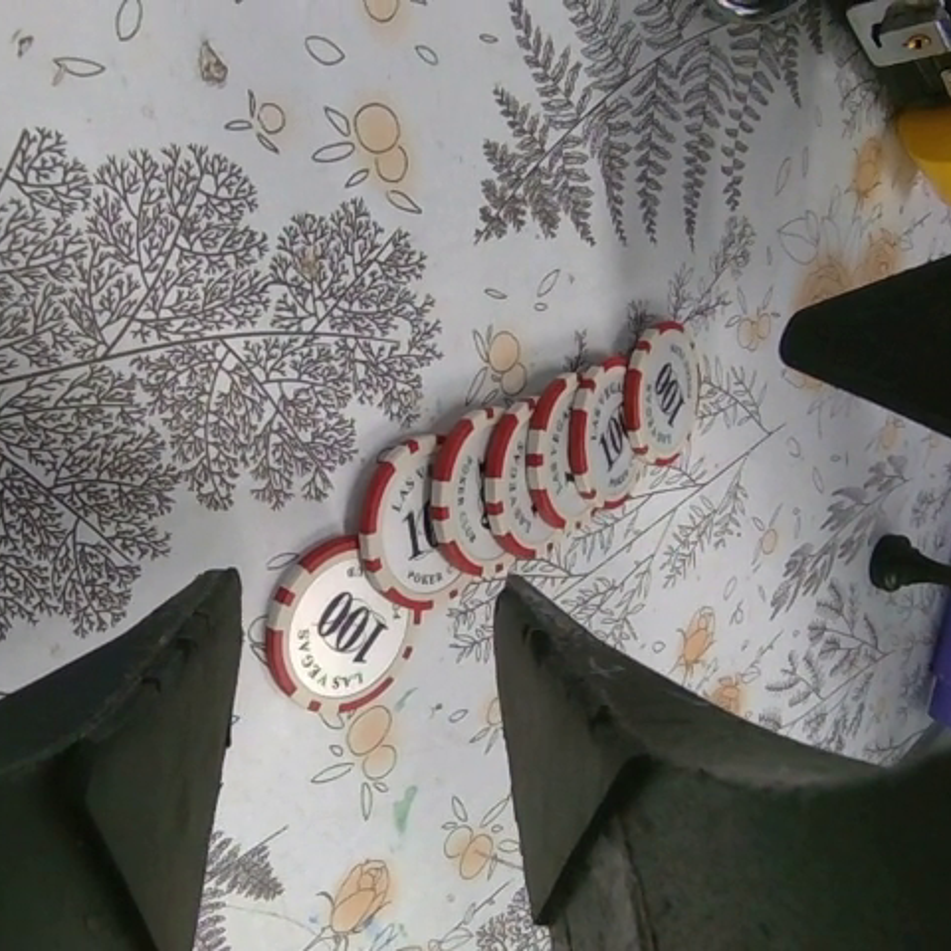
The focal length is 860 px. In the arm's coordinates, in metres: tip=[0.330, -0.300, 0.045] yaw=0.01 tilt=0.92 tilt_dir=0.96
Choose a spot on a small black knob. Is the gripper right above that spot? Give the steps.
Small black knob: at (898, 569)
Where the gripper would land: (267, 554)
Error right in the image ~ 0.288 m
Error up in the image ~ -0.048 m
Image right, in the arm's axes = (cos(yaw), sin(yaw)) = (cos(0.01), sin(0.01)) = (1.000, 0.010)
Image up, in the arm's axes = (-sin(yaw), cos(yaw)) = (-0.010, 1.000)
Move = error right * image right + error up * image up = 0.288 * (1.000, 0.010) + (-0.048) * (-0.010, 1.000) = (0.288, -0.045) m
New position = tip + move = (0.330, -0.300) + (0.288, -0.045) = (0.618, -0.345) m
Length of the move = sqrt(0.288**2 + (-0.045)**2) = 0.291 m
Lined up (within 0.02 m)? 0.291 >= 0.02, so no
